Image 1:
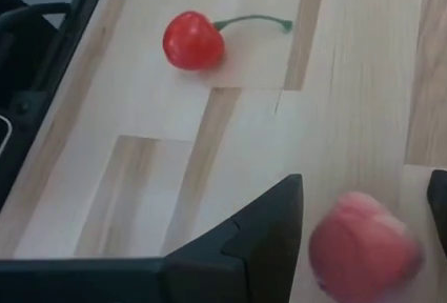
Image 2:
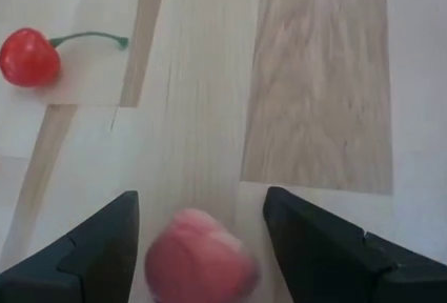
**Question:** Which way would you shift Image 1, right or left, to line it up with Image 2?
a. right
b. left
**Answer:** b. left

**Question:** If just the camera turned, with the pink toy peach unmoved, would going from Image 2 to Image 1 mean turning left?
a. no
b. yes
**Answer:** b. yes

